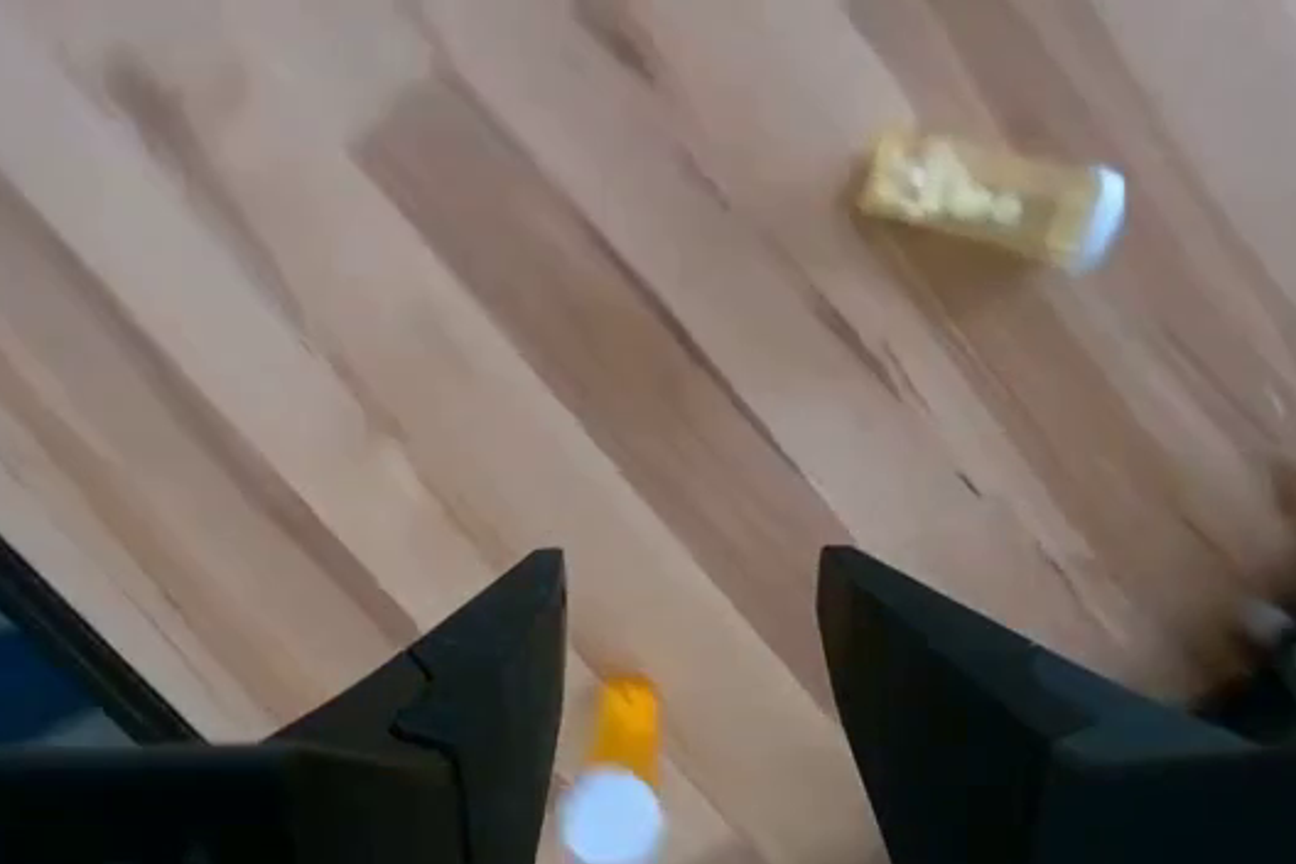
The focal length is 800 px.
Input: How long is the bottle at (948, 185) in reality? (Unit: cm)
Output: 7.1 centimetres
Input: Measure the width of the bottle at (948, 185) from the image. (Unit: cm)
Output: 2.4 centimetres
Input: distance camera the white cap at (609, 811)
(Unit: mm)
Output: 215 millimetres
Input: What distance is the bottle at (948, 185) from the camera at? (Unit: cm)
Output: 22.4 centimetres
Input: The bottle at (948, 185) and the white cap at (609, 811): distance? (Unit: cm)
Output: 19.8 centimetres
